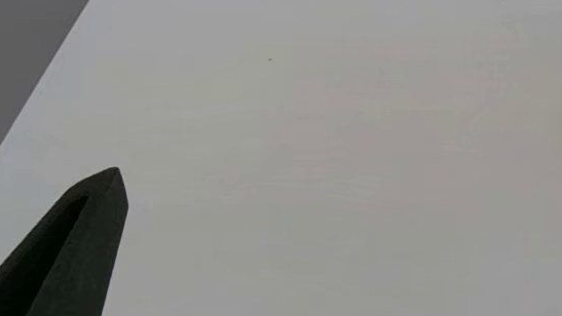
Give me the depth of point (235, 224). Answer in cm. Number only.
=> 38.8
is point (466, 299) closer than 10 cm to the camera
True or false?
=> False.
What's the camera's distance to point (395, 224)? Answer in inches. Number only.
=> 14.8
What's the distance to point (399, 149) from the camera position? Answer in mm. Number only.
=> 428
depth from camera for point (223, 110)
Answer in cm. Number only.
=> 47.6
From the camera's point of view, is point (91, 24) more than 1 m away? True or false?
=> False.
